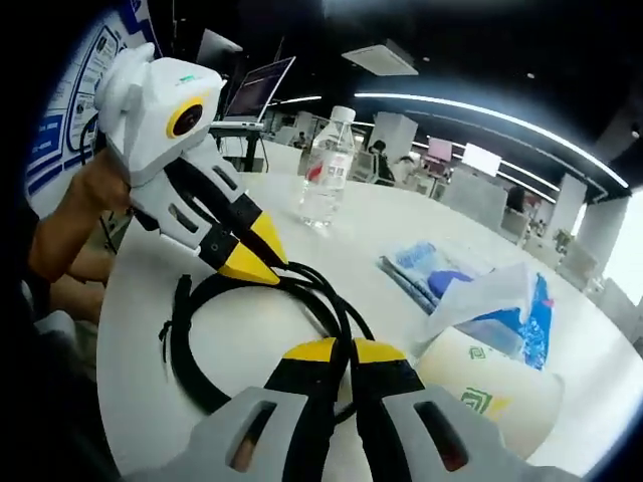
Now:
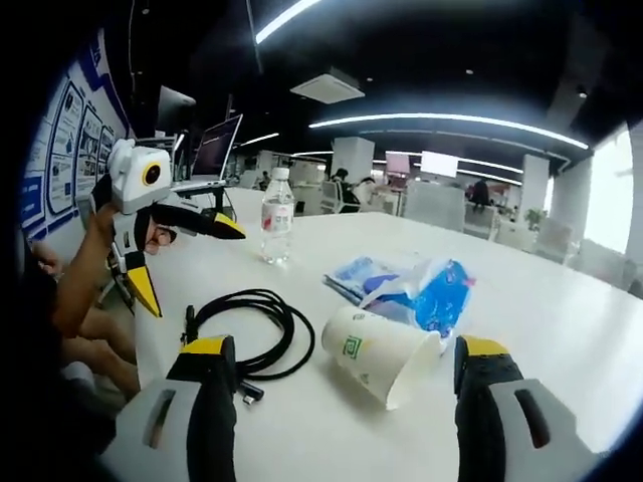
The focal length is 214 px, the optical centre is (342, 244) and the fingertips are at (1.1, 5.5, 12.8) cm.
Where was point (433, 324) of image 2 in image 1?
[524, 356]
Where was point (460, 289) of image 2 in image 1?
[544, 311]
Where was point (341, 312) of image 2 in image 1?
[449, 341]
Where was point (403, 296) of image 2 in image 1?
[508, 316]
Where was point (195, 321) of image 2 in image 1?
[189, 303]
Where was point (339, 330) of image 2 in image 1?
[447, 372]
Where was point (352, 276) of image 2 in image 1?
[414, 264]
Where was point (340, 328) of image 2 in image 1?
[450, 368]
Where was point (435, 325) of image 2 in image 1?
[526, 357]
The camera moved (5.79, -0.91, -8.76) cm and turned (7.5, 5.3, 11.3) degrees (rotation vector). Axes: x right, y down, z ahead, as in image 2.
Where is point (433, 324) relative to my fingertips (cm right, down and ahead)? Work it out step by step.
Same point in image 1: (524, 356)
Lens distortion: too large to triangulate
Depth by eye ~ 19.5 cm
Right of the camera ~ 9.4 cm
Down from the camera ~ 8.3 cm
From the fingertips = (right, down, depth) - fingertips = (9.4, 8.3, 19.5) - (1.1, 5.5, 12.8) = (8.3, 2.8, 6.7) cm
Between the fingers? no
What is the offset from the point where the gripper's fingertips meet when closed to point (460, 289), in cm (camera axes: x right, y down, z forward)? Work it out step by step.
Same point in image 1: (544, 311)
Lens distortion: too large to triangulate
Depth by eye ~ 23.1 cm
Right of the camera ~ 14.6 cm
Down from the camera ~ 5.6 cm
From the fingertips = (right, down, depth) - fingertips = (14.6, 5.6, 23.1) - (1.1, 5.5, 12.8) = (13.5, 0.1, 10.3) cm
Between the fingers? no
